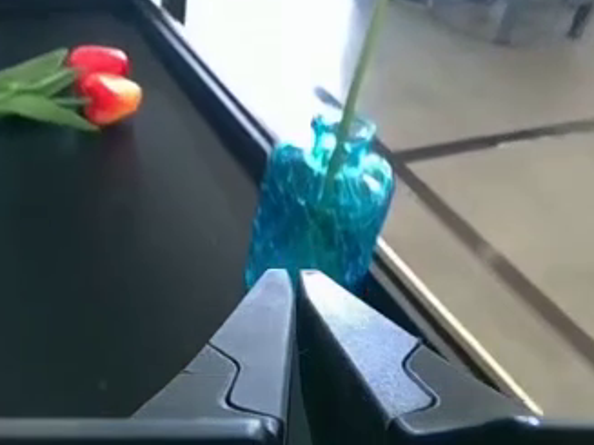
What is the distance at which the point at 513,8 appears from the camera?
2.95 meters

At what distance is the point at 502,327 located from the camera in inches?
60.13

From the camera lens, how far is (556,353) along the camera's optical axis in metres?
1.50

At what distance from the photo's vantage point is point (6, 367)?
0.860 feet

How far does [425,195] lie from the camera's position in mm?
1906

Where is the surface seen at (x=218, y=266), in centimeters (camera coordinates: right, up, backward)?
(-4.5, -2.5, -33.9)

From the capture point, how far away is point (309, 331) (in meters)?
0.09

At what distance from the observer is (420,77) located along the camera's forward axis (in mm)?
2559

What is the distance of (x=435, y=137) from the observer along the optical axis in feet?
7.17

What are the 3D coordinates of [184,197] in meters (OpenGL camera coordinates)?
(-0.074, 0.017, -0.380)

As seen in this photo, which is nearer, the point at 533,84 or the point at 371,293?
the point at 371,293

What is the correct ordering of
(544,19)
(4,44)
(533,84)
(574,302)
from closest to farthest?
(4,44)
(574,302)
(533,84)
(544,19)

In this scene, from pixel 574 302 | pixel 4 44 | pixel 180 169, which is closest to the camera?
pixel 180 169

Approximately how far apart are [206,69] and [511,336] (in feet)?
4.12

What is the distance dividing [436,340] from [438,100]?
2.25 metres

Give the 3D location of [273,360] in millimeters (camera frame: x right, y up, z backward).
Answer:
(-3, -16, -71)

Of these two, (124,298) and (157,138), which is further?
(157,138)

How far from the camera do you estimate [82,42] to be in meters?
0.52

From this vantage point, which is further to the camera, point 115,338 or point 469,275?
point 469,275

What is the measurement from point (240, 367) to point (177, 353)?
9.07 inches

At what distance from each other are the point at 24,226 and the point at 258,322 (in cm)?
29.4

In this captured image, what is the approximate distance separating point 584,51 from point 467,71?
2.716ft

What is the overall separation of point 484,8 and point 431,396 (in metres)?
3.56
